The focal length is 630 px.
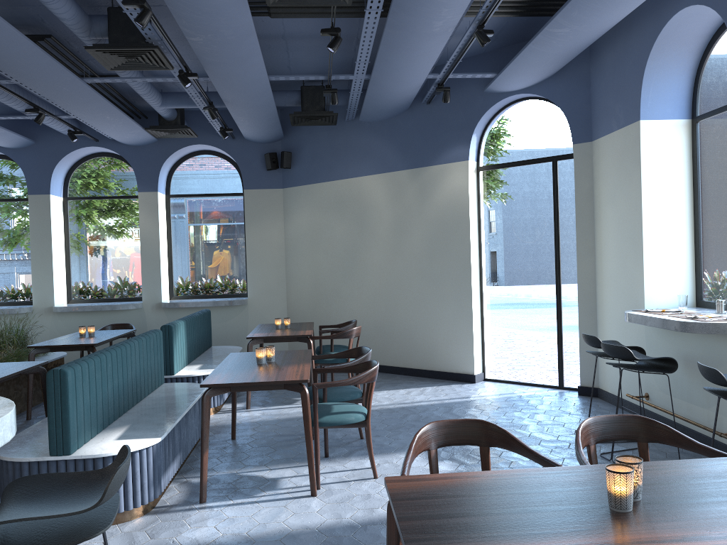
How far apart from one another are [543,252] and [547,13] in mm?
2546

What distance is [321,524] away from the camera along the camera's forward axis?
362cm

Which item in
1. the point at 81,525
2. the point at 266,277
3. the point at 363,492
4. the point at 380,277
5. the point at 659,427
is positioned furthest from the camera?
the point at 266,277

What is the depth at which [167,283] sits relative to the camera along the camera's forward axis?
1003 cm

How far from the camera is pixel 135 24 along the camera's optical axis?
5089mm

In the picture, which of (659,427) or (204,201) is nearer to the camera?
(659,427)

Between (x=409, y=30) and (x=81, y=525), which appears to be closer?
(x=81, y=525)

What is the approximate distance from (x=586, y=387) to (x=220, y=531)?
14.6ft

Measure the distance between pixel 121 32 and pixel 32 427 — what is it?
3379mm

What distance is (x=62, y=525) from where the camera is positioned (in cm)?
178

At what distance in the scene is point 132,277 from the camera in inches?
396

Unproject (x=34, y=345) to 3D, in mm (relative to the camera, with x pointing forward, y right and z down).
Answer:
(6471, -3382, 755)

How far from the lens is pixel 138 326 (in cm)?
959

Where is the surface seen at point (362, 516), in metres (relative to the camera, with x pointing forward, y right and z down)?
(3.72, -0.01, 1.44)

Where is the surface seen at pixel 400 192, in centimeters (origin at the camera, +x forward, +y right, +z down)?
(822, 49, -104)

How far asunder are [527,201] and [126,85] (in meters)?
5.31

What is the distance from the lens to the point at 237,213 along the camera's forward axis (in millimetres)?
10161

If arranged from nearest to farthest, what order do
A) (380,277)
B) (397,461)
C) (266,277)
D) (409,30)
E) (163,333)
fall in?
(397,461), (409,30), (163,333), (380,277), (266,277)

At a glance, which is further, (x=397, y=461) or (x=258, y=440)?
(x=258, y=440)

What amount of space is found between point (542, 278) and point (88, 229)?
23.1 ft

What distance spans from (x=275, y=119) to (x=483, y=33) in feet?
12.5

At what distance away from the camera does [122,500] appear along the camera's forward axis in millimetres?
3698

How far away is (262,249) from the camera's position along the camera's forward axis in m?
9.71
